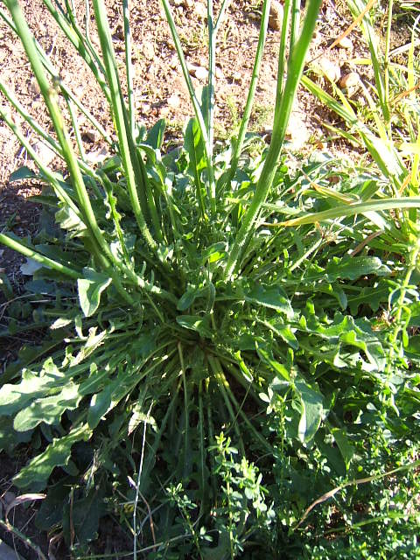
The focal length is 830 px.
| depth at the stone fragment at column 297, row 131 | 90.6 cm |
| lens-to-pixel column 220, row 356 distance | 73.1 cm |
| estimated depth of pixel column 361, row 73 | 97.3 cm |
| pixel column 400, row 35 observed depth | 100.7 cm |
